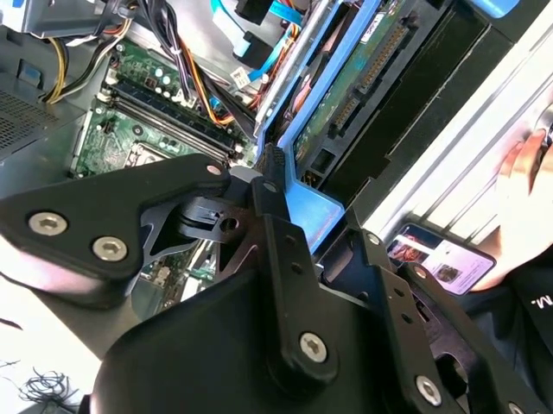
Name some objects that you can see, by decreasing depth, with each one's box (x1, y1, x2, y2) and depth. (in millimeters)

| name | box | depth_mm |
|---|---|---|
| smartphone | [387, 223, 496, 296] | 482 |
| green motherboard | [74, 102, 198, 177] | 383 |
| green motherboard | [116, 41, 184, 104] | 344 |
| black cable bundle | [60, 38, 116, 95] | 344 |
| black cable bundle | [137, 0, 255, 137] | 265 |
| green motherboard | [293, 0, 408, 164] | 123 |

